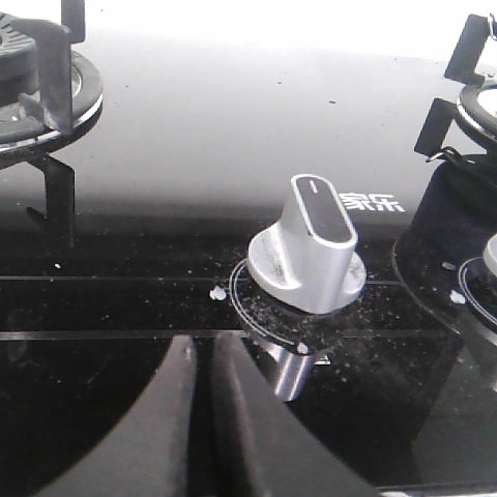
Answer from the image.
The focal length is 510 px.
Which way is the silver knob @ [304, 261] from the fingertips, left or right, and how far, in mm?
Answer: right: 33 mm
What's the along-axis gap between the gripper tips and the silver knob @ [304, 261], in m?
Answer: 0.057 m
